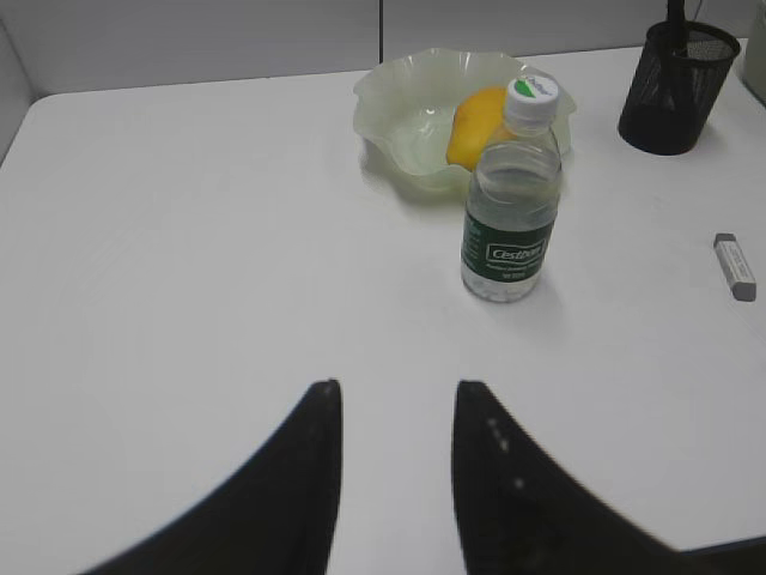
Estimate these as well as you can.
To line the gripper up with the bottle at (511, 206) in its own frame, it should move 80mm to the right and 26mm down.
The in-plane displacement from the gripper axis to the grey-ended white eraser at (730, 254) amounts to 272mm to the right and 85mm down.
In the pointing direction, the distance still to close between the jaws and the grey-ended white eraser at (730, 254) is 347mm.
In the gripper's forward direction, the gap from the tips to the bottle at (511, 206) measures 275mm.
